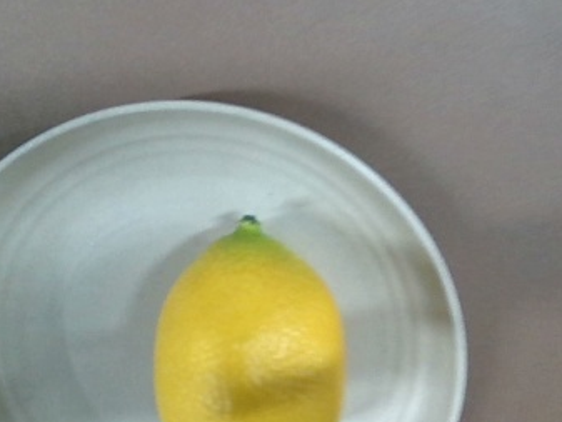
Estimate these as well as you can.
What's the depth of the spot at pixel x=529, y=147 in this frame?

23.5 centimeters

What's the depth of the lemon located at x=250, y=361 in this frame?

19.3 centimeters

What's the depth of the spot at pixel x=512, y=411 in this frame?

26.3 centimeters

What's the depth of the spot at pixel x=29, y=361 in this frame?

25.6 centimeters

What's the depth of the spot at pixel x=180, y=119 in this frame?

22.1 centimeters

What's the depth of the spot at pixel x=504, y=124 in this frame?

23.3 centimeters

